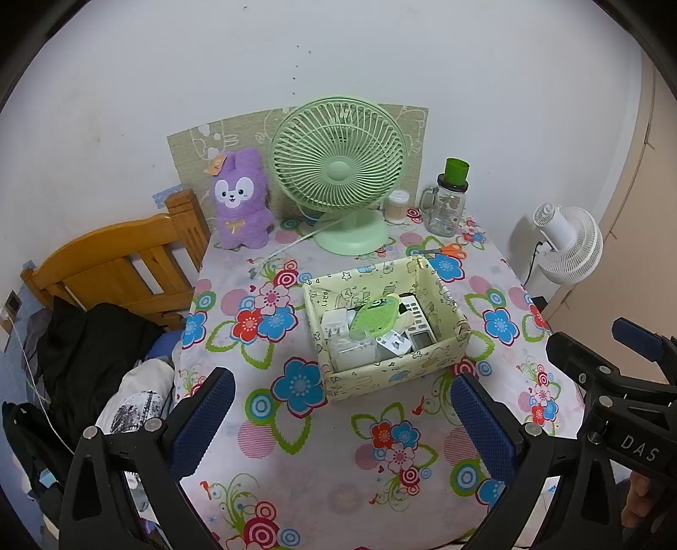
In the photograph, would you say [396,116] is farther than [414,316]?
Yes

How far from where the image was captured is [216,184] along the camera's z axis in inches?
18.73

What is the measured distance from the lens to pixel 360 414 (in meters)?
0.337

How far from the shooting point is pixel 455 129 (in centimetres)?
50.6

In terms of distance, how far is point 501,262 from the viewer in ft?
1.738

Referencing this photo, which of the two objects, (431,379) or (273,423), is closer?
(273,423)

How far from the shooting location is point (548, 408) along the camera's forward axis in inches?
12.09

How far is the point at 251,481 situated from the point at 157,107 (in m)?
0.717

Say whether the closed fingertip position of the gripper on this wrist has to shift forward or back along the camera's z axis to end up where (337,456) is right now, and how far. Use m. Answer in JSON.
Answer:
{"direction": "forward", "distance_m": 0.167}

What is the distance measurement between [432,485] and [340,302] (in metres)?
0.308

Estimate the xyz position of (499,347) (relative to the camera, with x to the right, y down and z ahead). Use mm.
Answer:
(280, 92, 391)

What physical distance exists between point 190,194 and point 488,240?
737 mm

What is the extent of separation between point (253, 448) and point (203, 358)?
17.8cm

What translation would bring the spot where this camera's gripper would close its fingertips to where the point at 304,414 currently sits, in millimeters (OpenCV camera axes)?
(-51, 133, 206)

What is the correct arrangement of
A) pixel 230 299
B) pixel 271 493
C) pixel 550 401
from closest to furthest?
pixel 271 493
pixel 550 401
pixel 230 299

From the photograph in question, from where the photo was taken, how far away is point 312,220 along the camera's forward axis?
57.7 centimetres

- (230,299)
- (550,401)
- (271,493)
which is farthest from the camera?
(230,299)

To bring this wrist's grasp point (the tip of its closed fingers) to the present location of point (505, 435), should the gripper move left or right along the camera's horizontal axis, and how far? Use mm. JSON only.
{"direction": "right", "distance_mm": 54}

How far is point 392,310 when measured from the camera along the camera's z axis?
1.200ft

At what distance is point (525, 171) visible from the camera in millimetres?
606

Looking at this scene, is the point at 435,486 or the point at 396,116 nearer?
the point at 435,486

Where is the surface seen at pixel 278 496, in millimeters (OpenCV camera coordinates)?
(-83, 265, 259)

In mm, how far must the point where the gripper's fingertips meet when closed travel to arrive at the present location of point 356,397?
251

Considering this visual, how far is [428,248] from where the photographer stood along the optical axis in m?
0.555

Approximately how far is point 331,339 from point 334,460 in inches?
6.54

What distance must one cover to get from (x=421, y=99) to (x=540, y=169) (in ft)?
1.644

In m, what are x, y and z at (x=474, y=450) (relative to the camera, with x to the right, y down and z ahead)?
(0.191, 0.222, 0.287)
